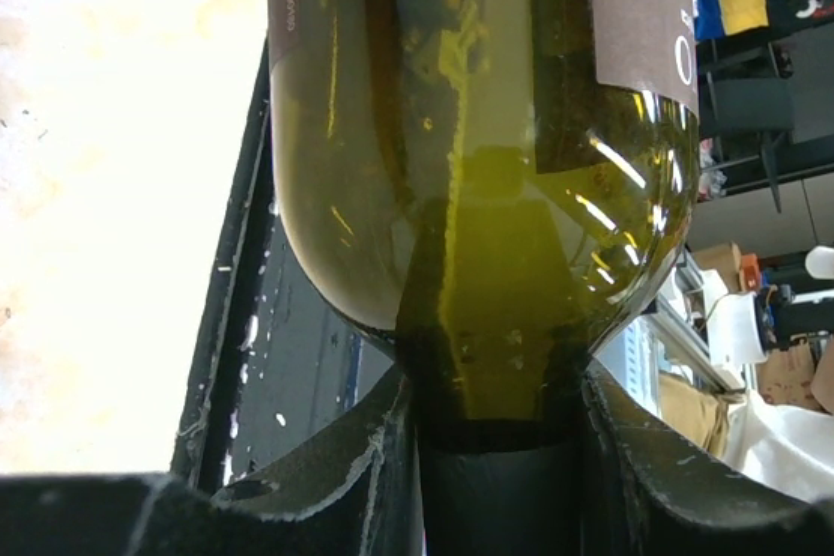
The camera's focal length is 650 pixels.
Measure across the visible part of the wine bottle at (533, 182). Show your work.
Real span ≈ 6.6 cm
Edge pixels: (276, 187), (697, 180)
Span in the image = √((697 - 276)² + (187 - 180)²) = 421 px
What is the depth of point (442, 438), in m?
0.108
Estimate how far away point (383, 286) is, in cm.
9.5
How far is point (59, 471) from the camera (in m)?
0.197
